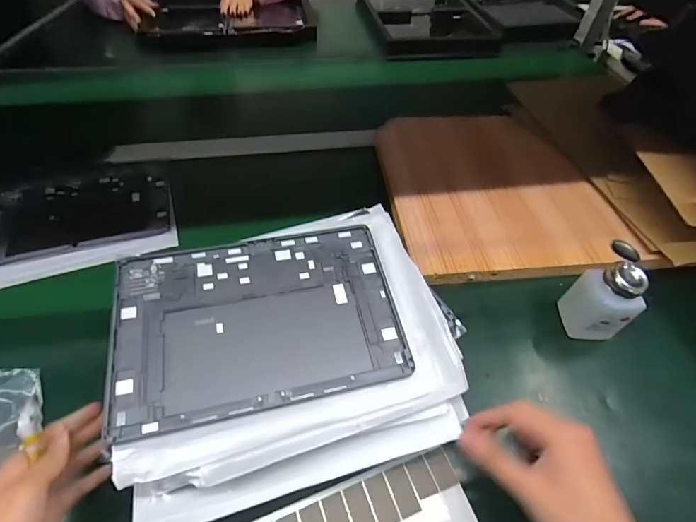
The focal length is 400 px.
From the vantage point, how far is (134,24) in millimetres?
912

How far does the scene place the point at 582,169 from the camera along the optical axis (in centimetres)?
65.4

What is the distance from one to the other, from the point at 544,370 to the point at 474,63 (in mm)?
1027

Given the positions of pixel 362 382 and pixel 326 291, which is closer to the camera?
pixel 362 382

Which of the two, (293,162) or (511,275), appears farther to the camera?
(293,162)

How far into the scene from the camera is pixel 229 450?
0.313 metres

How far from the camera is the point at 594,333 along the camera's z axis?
1.513 feet

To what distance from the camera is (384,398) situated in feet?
1.143

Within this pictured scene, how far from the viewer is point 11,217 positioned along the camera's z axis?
575 mm

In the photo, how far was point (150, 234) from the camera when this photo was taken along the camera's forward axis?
0.573 meters

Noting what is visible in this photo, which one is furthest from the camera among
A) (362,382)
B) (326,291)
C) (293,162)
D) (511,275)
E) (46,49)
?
(46,49)

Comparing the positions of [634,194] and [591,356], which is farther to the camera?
[634,194]

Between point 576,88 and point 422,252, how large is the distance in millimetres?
889

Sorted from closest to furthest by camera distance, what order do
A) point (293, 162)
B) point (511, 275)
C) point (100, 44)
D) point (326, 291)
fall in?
point (326, 291) → point (511, 275) → point (293, 162) → point (100, 44)

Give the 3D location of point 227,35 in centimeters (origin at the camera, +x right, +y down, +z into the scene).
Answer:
(-28.4, -53.4, 91.2)

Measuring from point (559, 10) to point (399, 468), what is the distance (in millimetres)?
1291

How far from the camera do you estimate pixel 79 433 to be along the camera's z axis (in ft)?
1.211

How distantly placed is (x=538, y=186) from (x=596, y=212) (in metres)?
0.090

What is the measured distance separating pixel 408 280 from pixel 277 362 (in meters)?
0.153

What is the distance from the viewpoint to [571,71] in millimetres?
1063

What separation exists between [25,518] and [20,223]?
445 mm

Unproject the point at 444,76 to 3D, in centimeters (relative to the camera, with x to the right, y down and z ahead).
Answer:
(30.6, -58.4, 122.9)

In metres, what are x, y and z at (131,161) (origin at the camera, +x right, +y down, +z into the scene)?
(-0.374, -0.172, 0.675)
